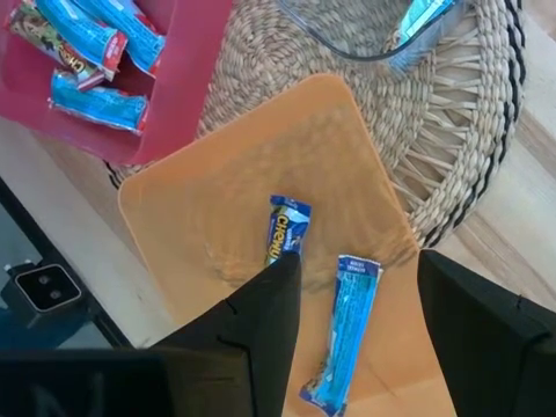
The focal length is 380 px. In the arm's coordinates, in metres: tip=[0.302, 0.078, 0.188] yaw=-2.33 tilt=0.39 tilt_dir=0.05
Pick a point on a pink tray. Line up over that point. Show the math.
Pink tray: pixel (7, 70)
Where the gripper would land: (416, 207)
Offset right in the picture ≈ -0.393 m
Offset up in the picture ≈ 0.127 m
Picture right, in the arm's axes = (cos(yaw), sin(yaw)) = (cos(-2.33), sin(-2.33)) = (-0.688, -0.725)
Picture up, in the arm's axes = (-sin(yaw), cos(yaw)) = (0.725, -0.688)
Move = offset right · picture right + offset up · picture up = -0.393 · (-0.688, -0.725) + 0.127 · (0.725, -0.688) = (0.362, 0.198) m
New position = tip + move = (0.302, 0.078) + (0.362, 0.198) = (0.664, 0.276) m
Distance to move = √(0.362² + 0.198²) = 0.413 m
Lined up before the move (within 0.02 m)? 0.413 ≥ 0.02, so no
